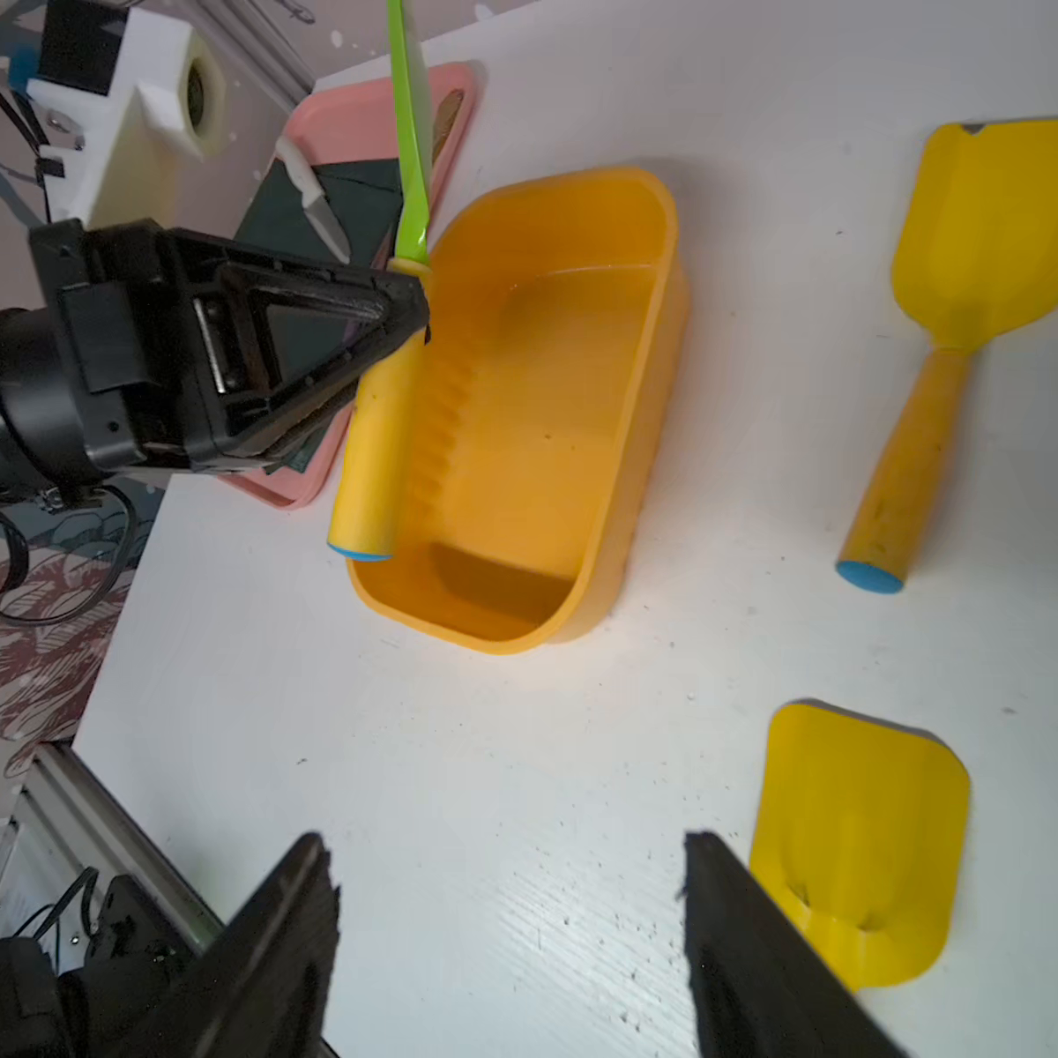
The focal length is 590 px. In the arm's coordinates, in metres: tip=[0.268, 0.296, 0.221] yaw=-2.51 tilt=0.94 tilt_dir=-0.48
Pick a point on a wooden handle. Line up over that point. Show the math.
Wooden handle: pixel (896, 509)
Spot straight below the gripper: (744, 798)
Offset right in the image ≈ 0.075 m
Offset up in the image ≈ 0.104 m
Image right, in the arm's axes = (cos(yaw), sin(yaw)) = (cos(-2.51), sin(-2.51)) = (-0.807, -0.590)
Image up, in the arm's axes = (-sin(yaw), cos(yaw)) = (0.590, -0.807)
Move = offset right * image right + offset up * image up = 0.075 * (-0.807, -0.590) + 0.104 * (0.590, -0.807) = (0.001, -0.128) m
New position = tip + move = (0.268, 0.296) + (0.001, -0.128) = (0.269, 0.168) m
Length of the move = sqrt(0.001^2 + (-0.128)^2) = 0.128 m
Already lined up (within 0.02 m)? 0.128 >= 0.02, so no
